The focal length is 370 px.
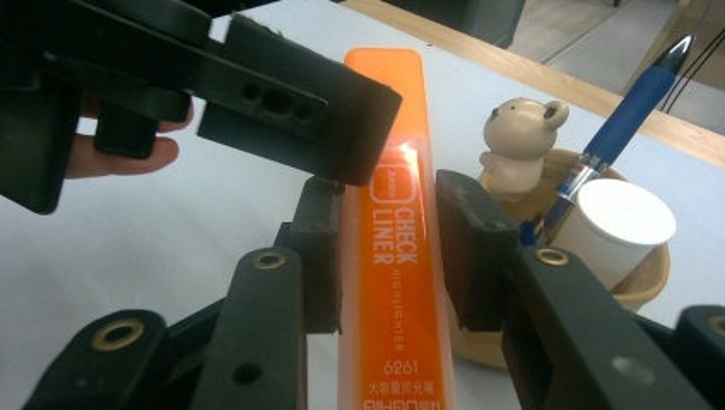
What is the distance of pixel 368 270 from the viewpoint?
0.258 ft

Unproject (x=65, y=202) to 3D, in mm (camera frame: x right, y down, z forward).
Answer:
(-181, -1, 225)

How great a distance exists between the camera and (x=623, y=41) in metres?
2.203

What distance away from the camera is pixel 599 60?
1.988 meters

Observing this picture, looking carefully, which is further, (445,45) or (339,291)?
(445,45)

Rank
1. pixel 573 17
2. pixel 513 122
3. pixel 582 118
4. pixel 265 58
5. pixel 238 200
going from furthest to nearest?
pixel 573 17, pixel 582 118, pixel 238 200, pixel 513 122, pixel 265 58

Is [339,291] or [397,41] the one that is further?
[397,41]

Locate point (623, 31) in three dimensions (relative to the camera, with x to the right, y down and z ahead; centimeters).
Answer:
(164.6, -109.2, 232.2)

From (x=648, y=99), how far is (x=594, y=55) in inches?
92.72

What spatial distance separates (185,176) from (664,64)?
257 mm

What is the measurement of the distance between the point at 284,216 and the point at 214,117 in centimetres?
15.9

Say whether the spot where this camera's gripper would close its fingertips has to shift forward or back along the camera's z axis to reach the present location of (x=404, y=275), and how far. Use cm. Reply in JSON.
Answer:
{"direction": "back", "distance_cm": 3.4}

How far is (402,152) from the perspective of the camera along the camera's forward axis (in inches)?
3.60

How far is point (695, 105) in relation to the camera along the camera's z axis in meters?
1.741

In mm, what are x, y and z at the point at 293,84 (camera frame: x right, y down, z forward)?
(-13, -23, 72)

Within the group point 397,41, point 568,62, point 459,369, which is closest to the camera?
point 459,369

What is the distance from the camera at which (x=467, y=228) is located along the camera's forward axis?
2.94 inches

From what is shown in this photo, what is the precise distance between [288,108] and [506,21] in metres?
1.935

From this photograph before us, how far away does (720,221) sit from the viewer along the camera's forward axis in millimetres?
246

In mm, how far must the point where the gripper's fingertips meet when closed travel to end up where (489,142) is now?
60

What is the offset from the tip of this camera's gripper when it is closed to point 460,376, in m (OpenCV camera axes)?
(0.036, 0.072, 0.056)

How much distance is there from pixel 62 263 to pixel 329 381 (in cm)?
15.6

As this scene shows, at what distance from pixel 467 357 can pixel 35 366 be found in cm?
18.9

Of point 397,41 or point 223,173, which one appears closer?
point 223,173

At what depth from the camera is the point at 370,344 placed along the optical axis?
73mm

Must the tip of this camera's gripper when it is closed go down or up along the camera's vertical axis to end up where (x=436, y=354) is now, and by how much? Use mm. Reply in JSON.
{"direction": "down", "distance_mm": 23}

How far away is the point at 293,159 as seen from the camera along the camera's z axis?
7.2cm
